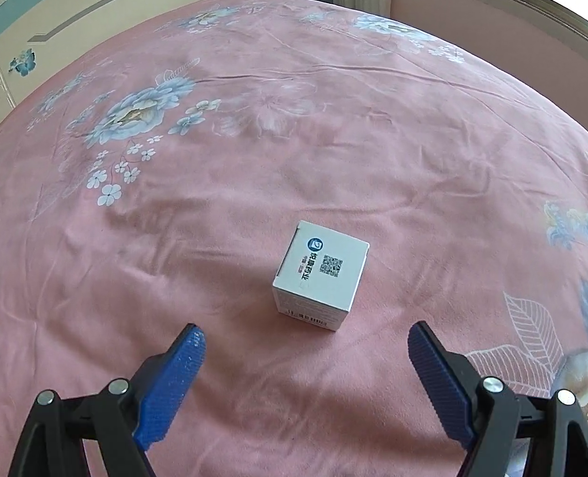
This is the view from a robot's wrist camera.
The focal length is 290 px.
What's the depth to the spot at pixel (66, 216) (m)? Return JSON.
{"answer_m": 0.288}
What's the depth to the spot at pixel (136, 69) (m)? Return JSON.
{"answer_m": 0.568}
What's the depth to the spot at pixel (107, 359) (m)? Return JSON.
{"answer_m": 0.190}
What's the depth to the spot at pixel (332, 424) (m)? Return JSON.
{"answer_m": 0.152}
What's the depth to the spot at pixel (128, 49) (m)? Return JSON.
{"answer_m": 0.745}
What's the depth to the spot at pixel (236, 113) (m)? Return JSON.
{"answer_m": 0.345}
